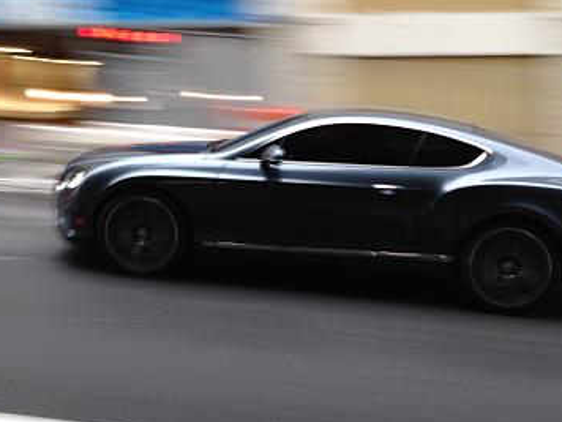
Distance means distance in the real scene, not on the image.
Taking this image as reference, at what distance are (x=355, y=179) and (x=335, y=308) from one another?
91 cm

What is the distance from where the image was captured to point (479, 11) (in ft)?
58.2

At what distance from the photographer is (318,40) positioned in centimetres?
1773

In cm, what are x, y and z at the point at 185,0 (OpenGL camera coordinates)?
(-160, 352, -1798)

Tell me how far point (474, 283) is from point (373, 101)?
10493 mm

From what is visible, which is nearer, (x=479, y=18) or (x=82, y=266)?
(x=82, y=266)

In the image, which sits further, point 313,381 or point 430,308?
point 430,308

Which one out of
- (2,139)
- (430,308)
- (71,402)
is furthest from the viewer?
(2,139)

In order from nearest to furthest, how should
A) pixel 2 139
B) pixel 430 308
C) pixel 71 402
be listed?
pixel 71 402 → pixel 430 308 → pixel 2 139

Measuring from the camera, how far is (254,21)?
17736mm

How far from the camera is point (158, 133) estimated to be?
15269 mm

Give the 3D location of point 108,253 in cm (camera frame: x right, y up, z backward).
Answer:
(-124, -31, -775)

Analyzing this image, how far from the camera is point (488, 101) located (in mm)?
16736

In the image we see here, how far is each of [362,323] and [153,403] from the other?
1.98 metres

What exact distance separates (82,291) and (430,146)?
2604 mm

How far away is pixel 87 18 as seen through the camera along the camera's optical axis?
59.4ft

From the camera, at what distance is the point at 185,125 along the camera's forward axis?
17.1 meters

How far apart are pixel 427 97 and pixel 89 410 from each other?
12466 mm

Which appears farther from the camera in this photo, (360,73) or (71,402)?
(360,73)

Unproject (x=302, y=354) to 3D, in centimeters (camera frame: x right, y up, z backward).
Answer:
(12, -84, -636)

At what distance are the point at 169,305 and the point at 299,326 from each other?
87cm

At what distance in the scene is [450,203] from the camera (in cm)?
747

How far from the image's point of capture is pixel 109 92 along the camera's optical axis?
704 inches
